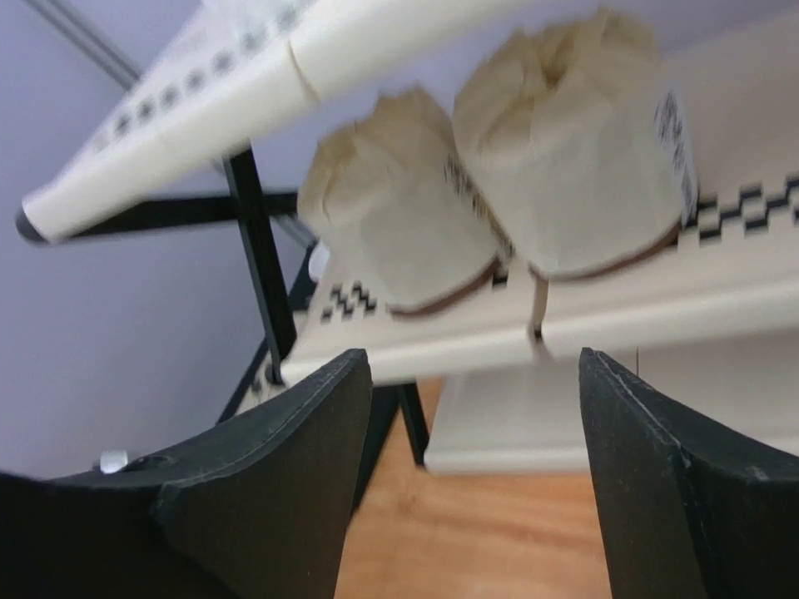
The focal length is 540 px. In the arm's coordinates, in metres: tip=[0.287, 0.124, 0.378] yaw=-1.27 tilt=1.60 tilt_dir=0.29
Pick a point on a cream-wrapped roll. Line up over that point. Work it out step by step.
Cream-wrapped roll: pixel (383, 205)
Spot straight below the gripper: (628, 514)
Gap right in the picture ≈ -0.082 m
Gap up in the picture ≈ 0.157 m
Picture right, in the arm's axes = (cos(yaw), sin(yaw)) = (cos(-1.27), sin(-1.27)) = (0.296, -0.955)
Picture up, in the arm's axes = (-sin(yaw), cos(yaw)) = (0.955, 0.296)
Move = gap right · picture right + gap up · picture up = -0.082 · (0.296, -0.955) + 0.157 · (0.955, 0.296) = (0.126, 0.125) m
Goal = tip + move = (0.287, 0.124) + (0.126, 0.125) = (0.413, 0.249) m
Distance to move = √(0.126² + 0.125²) = 0.177 m
Lined up already (within 0.02 m)? 0.177 ≥ 0.02, so no
